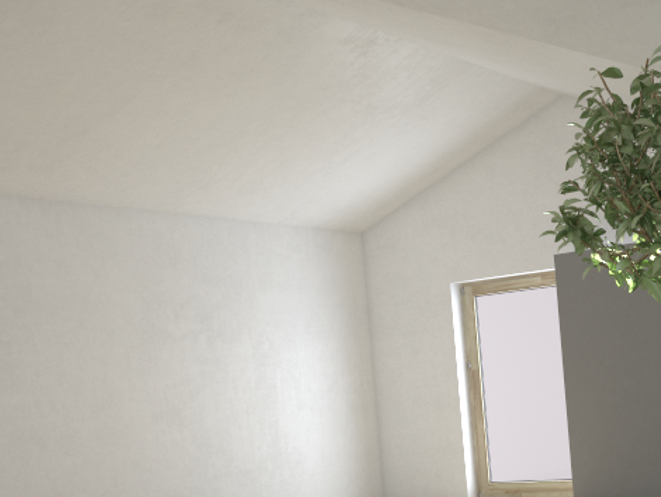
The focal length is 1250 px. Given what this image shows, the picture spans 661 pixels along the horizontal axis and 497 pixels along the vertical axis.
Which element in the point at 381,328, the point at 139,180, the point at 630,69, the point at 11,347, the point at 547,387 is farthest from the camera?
the point at 381,328

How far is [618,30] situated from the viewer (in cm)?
667

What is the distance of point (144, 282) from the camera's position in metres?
10.2

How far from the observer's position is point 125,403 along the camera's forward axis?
32.1 feet

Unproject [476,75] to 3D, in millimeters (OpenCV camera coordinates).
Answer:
(1188, -1390, 10331)

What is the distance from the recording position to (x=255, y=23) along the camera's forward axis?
838 cm

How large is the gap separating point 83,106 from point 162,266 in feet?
7.02

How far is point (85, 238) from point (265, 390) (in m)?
2.31

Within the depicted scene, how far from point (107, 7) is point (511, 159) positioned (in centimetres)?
504

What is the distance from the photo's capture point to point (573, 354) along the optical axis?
1082cm

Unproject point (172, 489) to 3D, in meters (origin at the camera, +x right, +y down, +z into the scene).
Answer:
(-1.28, 1.94, 10.05)

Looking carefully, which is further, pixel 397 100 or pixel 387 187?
pixel 387 187

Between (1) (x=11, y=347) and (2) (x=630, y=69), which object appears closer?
(2) (x=630, y=69)

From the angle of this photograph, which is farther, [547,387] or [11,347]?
[547,387]

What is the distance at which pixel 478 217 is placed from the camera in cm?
1185

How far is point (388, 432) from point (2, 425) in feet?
15.0

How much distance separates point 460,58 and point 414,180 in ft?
7.27

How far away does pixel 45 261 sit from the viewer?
9404mm

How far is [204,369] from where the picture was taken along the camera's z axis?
10562mm

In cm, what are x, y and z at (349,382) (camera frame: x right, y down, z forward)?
(18, 130, 1215)

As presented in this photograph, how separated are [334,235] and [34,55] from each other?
16.2 ft

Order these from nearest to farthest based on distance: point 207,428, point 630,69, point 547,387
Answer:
point 630,69 → point 207,428 → point 547,387

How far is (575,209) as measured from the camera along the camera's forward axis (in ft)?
11.0
